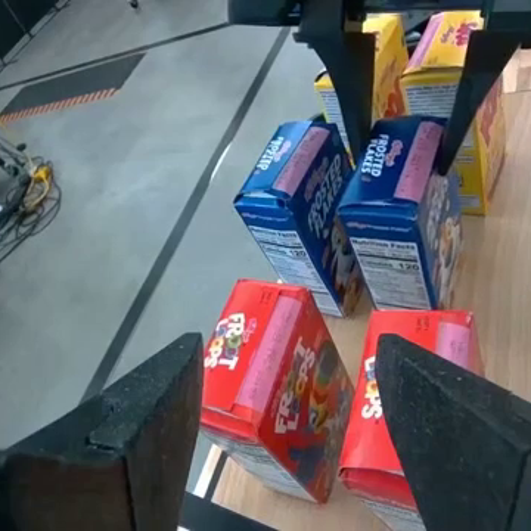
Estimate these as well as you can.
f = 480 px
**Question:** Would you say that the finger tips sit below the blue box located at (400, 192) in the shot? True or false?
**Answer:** True.

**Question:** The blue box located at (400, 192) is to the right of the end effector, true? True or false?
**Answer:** True.

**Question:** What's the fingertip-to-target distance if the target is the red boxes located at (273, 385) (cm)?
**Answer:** It's 9.9 cm.

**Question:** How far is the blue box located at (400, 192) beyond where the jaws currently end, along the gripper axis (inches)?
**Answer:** I'd say 5.3 in.

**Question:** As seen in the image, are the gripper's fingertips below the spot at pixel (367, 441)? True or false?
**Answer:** False.

